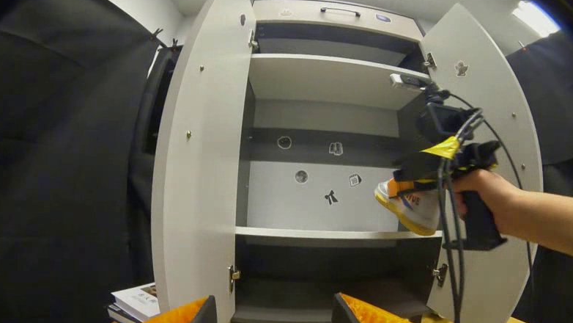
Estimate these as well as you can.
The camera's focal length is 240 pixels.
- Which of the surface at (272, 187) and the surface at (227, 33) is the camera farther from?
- Of the surface at (272, 187) and the surface at (227, 33), the one sitting further away is the surface at (272, 187).
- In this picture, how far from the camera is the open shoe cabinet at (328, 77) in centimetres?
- The camera depth at the open shoe cabinet at (328, 77) is 63.3 cm.
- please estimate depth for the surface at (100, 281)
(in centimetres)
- From the lens, the surface at (100, 281) is about 56.9 cm away.
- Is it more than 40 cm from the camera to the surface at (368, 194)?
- yes
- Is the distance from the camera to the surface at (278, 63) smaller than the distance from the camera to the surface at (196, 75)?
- no
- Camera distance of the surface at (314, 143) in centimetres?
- The surface at (314, 143) appears at a camera distance of 70.4 cm.
